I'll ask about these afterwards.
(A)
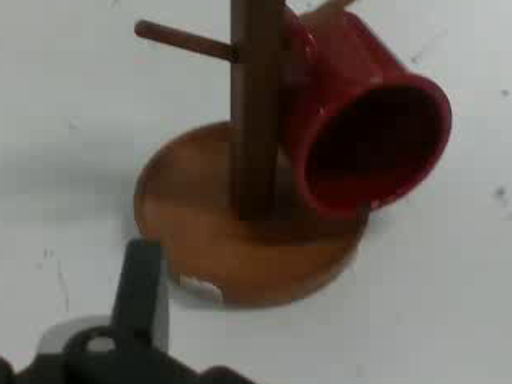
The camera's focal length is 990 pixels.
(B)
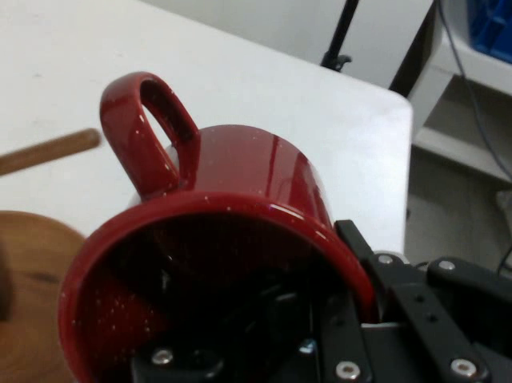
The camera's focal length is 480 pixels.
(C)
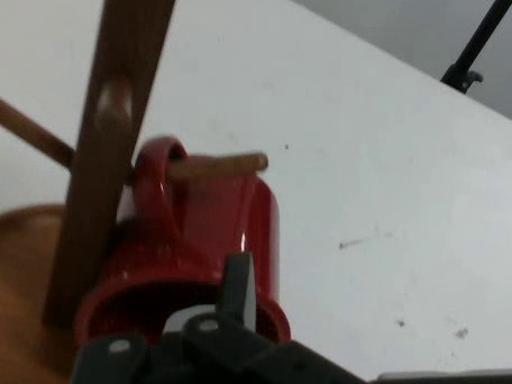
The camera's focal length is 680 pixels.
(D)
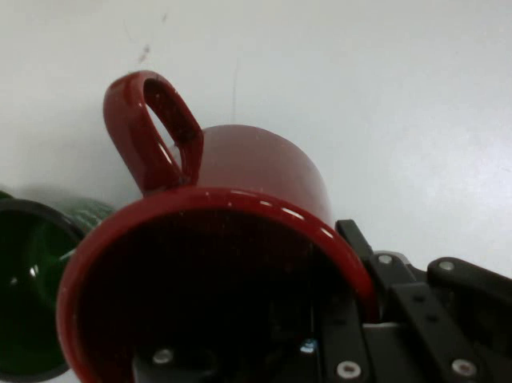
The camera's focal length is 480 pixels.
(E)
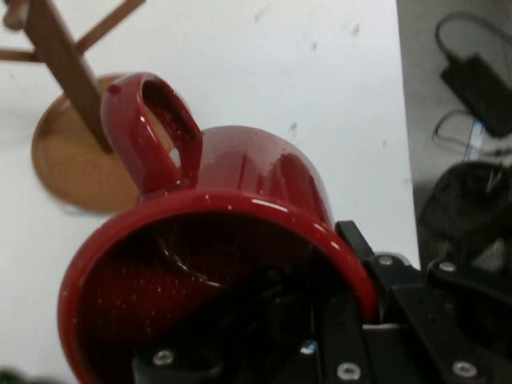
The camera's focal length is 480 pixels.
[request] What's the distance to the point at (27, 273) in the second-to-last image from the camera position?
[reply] Somewhere near 31.2 cm.
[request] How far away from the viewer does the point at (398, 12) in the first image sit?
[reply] Looks like 77.6 cm.
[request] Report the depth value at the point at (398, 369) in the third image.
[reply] Roughly 43.9 cm.
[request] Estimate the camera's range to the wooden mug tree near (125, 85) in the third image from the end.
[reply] It's about 24.0 cm away.
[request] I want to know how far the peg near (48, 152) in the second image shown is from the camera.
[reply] Approximately 20.6 cm.
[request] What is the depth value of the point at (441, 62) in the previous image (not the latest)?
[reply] 29.7 cm.
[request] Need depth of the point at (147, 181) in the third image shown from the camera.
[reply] Approximately 28.7 cm.
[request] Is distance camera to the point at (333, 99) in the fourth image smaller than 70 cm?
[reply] Yes.
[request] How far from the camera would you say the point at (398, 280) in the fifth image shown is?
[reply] The depth is 13.6 cm.
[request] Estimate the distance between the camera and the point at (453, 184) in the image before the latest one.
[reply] It's 30.6 cm away.
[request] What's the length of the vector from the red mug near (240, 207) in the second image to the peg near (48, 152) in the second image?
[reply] Best guess: 11.9 cm.
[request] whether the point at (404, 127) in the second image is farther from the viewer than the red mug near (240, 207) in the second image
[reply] Yes.
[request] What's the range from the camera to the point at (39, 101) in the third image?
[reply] It's roughly 49.7 cm from the lens.
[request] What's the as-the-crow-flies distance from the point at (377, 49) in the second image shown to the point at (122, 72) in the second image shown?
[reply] They're about 53.2 cm apart.
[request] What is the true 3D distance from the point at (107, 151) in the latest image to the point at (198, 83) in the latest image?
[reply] Looks like 11.4 cm.
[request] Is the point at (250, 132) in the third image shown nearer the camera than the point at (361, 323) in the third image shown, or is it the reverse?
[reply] The point at (361, 323) in the third image shown sits closer.
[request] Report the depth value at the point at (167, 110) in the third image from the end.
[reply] Roughly 53.0 cm from the viewpoint.
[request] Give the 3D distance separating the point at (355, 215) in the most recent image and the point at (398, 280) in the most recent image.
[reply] approx 29.1 cm
